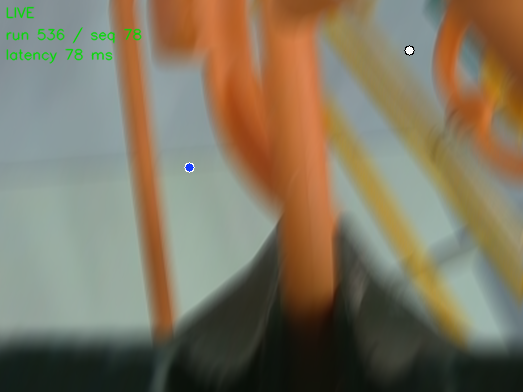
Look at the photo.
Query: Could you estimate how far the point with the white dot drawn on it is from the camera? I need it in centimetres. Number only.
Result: 61.6
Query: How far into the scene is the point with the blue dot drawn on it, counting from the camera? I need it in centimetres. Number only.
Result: 64.8
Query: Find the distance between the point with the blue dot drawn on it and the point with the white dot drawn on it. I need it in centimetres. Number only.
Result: 27.9
